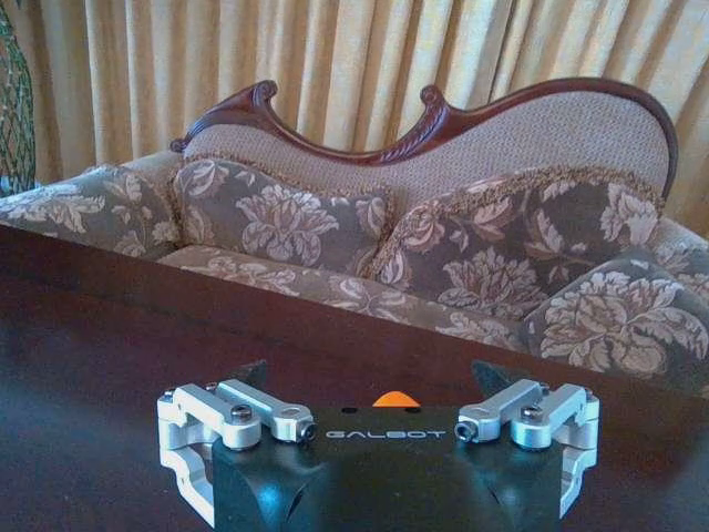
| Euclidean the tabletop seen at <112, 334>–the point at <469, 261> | 1.06 metres |
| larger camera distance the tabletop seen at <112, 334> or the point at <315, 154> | The point at <315, 154> |
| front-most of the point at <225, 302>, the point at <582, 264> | The point at <225, 302> |
